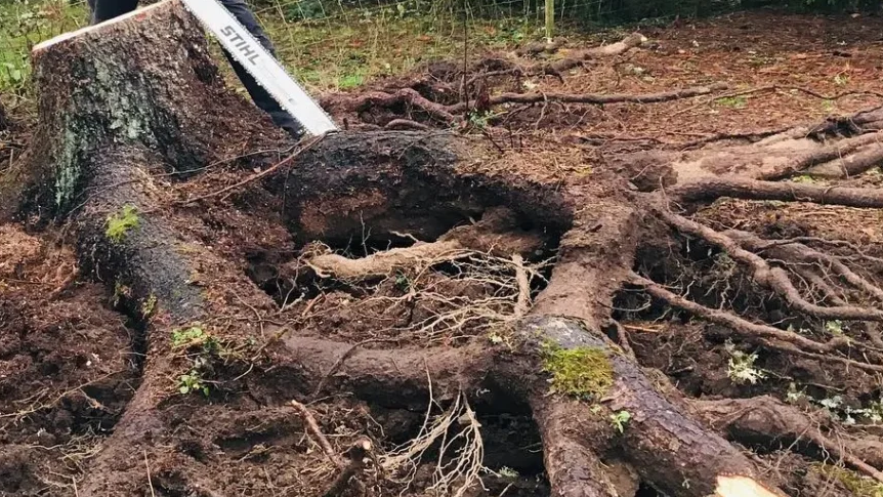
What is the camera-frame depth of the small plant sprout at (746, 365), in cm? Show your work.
Edges: (726, 372), (765, 372)
True size parallel to the image plane ≈ 10.3 cm
Size in pixels = 765 - 726 = 39 px
Focal length ≈ 950 px
Depth = focal length × true size / size in pixels = 950 × 10.3 / 39 = 250.9 cm
